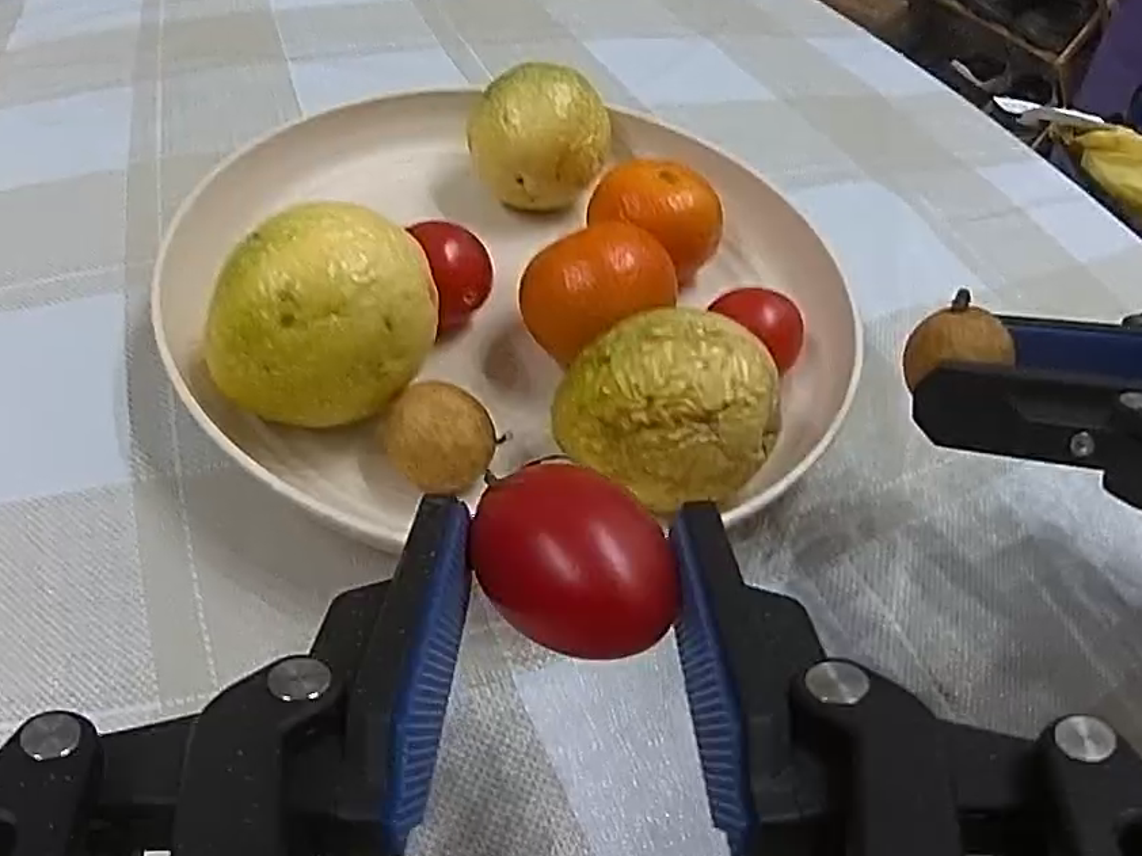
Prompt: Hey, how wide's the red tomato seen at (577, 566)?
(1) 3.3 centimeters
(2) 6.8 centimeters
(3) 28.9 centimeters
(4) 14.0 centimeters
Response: 1

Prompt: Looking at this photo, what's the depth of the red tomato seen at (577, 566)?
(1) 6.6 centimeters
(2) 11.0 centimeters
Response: 2

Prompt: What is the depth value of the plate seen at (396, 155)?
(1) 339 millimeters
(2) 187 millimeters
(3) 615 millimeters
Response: 1

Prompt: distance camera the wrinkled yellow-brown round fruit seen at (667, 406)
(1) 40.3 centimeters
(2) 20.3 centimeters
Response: 2

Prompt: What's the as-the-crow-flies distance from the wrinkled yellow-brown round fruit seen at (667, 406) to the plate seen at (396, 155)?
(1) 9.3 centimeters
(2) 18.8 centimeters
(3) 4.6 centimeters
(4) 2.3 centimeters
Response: 2

